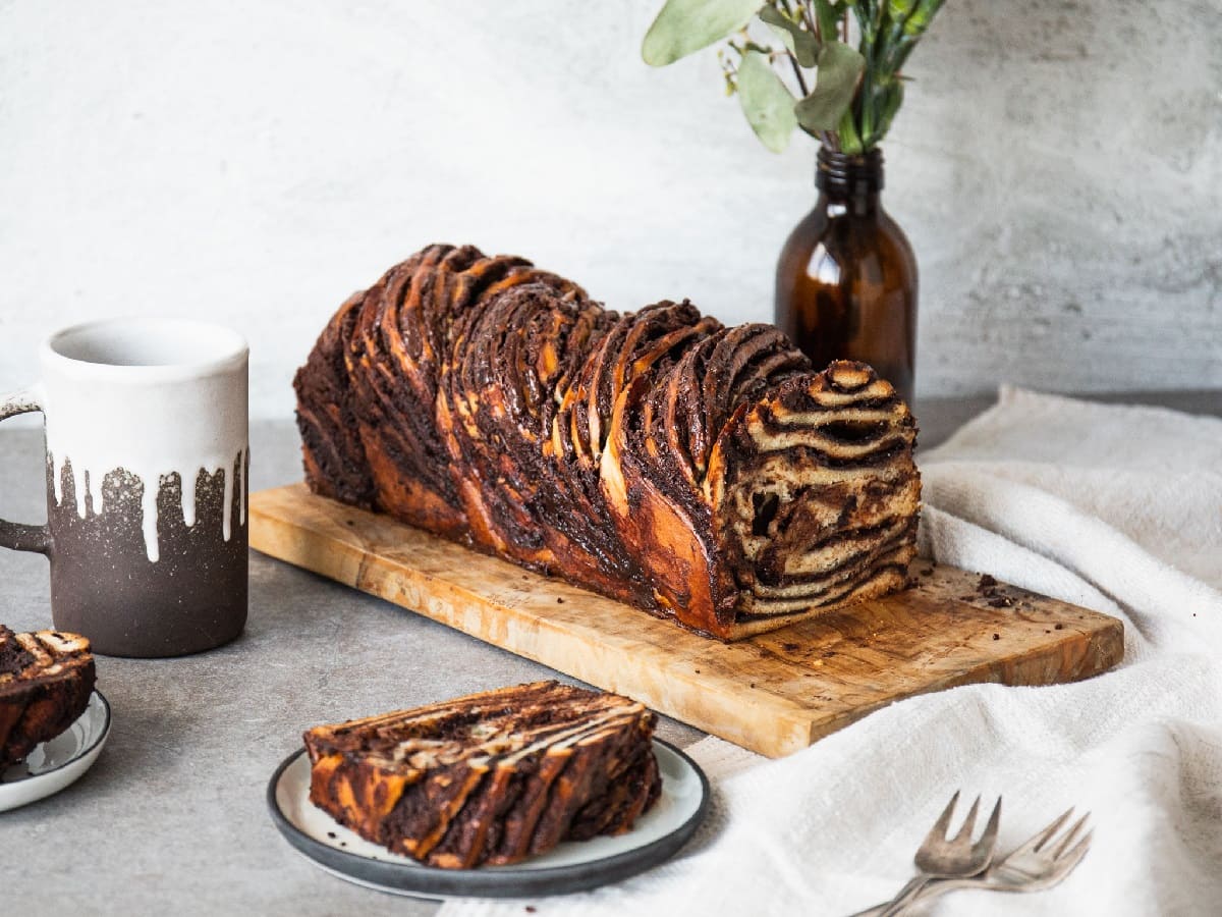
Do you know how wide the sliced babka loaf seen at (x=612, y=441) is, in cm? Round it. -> Around 12 centimetres, I'd say.
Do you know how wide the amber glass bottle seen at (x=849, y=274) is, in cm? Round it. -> Around 7 centimetres, I'd say.
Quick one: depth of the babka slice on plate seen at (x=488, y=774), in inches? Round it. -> I'd estimate 31 inches.
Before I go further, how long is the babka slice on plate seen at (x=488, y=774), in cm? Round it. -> My estimate is 11 centimetres.
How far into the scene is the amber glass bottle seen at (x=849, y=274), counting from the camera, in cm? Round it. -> Close to 115 centimetres.
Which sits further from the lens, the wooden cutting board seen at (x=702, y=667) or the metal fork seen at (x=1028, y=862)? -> The wooden cutting board lies farther out.
